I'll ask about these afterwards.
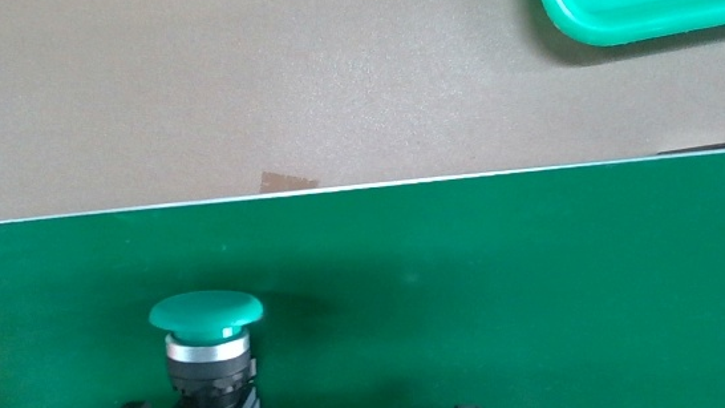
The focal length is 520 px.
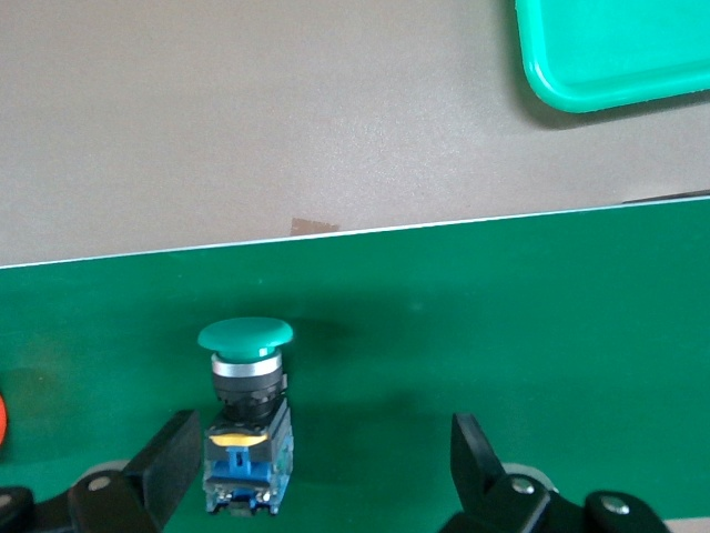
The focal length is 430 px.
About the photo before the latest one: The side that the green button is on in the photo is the left.
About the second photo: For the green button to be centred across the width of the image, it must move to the right.
